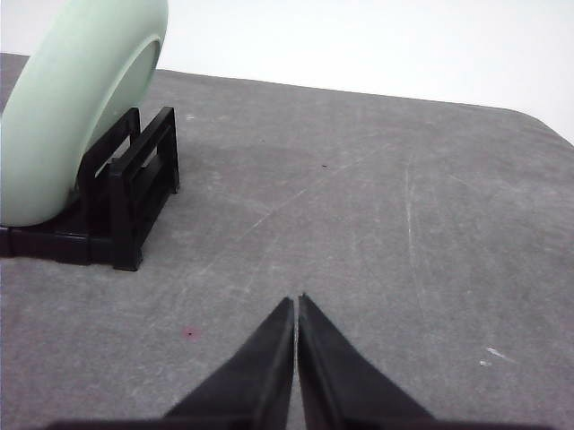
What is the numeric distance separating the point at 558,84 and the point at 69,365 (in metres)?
0.782

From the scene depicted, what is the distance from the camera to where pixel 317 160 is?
1.528 feet

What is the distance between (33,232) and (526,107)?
74.2 centimetres

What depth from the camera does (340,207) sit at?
38.9 centimetres

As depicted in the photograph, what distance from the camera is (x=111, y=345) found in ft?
0.775

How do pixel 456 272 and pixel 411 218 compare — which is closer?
pixel 456 272

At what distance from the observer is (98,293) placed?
268 millimetres

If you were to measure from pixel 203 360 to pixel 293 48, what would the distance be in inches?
21.99

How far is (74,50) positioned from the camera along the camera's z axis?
19.7cm

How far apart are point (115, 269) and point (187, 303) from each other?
0.205 feet

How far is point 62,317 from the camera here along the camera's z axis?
0.248 metres

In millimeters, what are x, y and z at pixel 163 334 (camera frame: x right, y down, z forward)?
(-79, 73, 246)

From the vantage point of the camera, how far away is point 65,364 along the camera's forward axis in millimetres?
223

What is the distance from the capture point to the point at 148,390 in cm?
21.6

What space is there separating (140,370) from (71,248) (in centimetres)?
10.7

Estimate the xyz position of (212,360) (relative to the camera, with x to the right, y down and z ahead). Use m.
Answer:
(-0.048, 0.085, 0.235)

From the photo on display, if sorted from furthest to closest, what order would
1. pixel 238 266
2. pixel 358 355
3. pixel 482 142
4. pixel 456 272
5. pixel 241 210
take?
pixel 482 142, pixel 241 210, pixel 456 272, pixel 238 266, pixel 358 355

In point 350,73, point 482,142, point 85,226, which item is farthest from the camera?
point 350,73

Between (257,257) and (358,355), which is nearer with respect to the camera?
(358,355)

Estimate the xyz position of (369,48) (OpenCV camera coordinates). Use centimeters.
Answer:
(12.0, -26.8, 66.0)

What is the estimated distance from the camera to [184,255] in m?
0.307

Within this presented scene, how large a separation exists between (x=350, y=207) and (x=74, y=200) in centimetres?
23.3

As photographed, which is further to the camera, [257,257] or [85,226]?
[257,257]
